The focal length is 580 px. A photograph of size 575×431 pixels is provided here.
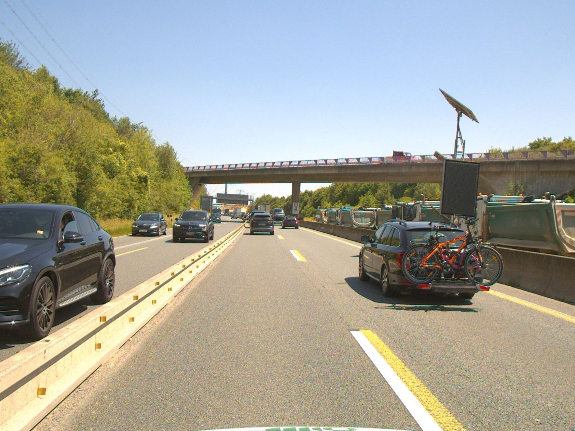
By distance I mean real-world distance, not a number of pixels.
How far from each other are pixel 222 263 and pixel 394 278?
8090 millimetres

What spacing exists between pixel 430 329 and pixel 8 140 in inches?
1352

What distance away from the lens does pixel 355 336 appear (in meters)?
7.50

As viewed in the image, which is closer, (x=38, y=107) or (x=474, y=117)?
(x=474, y=117)

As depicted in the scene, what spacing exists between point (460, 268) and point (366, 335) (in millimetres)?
3040

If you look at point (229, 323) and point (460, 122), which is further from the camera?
point (460, 122)

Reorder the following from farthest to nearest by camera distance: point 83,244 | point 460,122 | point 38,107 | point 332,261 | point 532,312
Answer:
point 38,107, point 460,122, point 332,261, point 532,312, point 83,244

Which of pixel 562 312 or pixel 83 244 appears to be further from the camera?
pixel 562 312

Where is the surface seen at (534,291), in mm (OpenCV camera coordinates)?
(5257, 1551, 12437)

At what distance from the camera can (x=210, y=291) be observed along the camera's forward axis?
1153 cm

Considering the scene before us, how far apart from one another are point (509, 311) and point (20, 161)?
2825 cm

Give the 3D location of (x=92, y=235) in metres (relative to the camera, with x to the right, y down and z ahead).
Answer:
(-3.00, 0.29, 8.89)

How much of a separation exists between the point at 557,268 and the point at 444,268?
13.4 feet

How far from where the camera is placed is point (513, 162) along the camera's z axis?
6804cm

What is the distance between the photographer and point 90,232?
9826 mm

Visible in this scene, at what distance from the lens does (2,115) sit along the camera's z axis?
3753 centimetres

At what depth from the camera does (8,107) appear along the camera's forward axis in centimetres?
4048

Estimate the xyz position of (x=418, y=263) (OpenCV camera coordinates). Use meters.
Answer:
(2.23, 0.78, 9.93)

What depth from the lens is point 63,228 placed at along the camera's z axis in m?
10.7

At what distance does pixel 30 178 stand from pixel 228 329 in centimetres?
2795

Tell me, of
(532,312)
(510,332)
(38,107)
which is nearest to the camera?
(510,332)

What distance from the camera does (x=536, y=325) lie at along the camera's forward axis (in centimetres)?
847

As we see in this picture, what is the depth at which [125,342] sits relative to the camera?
650cm
